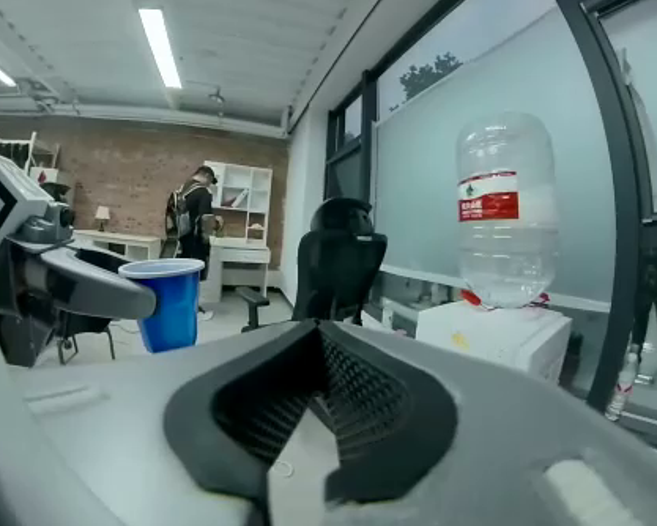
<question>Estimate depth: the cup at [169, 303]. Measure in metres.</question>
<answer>0.18</answer>
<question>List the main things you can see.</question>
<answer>Gripper, cup, water jug, office chair, person, shelves, desk, lamp, windows</answer>
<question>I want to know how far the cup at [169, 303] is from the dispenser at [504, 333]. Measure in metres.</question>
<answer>0.54</answer>
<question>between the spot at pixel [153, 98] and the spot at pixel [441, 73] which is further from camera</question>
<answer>spot at pixel [153, 98]</answer>
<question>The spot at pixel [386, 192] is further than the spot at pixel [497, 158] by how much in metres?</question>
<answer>1.32</answer>
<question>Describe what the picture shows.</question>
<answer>A robot's gripper holds a cup in a room with a brick wall, where a person stands by a desk and a large water bottle sits near the windows.</answer>
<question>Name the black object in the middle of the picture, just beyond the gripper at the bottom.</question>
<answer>It is an office chair.</answer>
